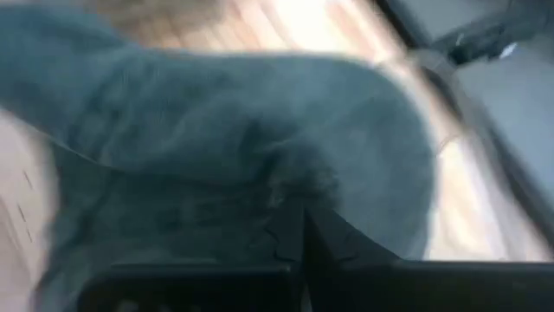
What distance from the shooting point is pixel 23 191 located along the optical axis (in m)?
0.19

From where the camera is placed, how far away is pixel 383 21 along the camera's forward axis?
334 mm

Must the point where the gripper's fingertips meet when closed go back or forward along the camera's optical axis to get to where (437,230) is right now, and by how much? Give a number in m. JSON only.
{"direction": "forward", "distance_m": 0.164}

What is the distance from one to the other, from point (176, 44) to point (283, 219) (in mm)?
233

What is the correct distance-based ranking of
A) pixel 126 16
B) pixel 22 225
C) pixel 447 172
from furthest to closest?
pixel 447 172 > pixel 126 16 > pixel 22 225

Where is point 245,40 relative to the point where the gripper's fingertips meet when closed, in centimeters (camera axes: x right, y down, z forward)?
(-4.0, -13.5, 16.9)

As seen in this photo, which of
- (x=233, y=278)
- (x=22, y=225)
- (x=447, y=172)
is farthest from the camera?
(x=447, y=172)

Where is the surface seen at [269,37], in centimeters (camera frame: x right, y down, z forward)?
(-0.6, -12.3, 28.8)

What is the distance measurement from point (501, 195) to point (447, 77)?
0.14 meters

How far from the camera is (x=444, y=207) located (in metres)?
0.28

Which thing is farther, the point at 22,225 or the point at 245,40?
the point at 245,40

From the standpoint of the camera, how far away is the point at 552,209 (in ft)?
0.96

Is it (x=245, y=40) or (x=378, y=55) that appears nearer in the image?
(x=245, y=40)

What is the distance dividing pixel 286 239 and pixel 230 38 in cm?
25.1

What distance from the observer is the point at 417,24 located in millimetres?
337

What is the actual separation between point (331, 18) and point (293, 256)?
0.32 metres

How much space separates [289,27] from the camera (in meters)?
0.30

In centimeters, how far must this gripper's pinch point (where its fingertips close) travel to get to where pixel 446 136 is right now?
27.0

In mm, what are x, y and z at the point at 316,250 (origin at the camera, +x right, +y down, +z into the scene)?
(11, 26, 77)

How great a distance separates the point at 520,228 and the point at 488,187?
52 mm

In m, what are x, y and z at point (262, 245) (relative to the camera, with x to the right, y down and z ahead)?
(-0.003, 0.020, 0.065)

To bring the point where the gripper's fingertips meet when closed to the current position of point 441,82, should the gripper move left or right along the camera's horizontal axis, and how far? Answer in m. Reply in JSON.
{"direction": "right", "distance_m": 0.179}

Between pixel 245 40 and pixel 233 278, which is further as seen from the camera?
pixel 245 40

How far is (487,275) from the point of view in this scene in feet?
0.12

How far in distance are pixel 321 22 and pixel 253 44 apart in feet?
0.30

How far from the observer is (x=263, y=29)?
0.29 metres

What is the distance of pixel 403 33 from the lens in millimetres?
330
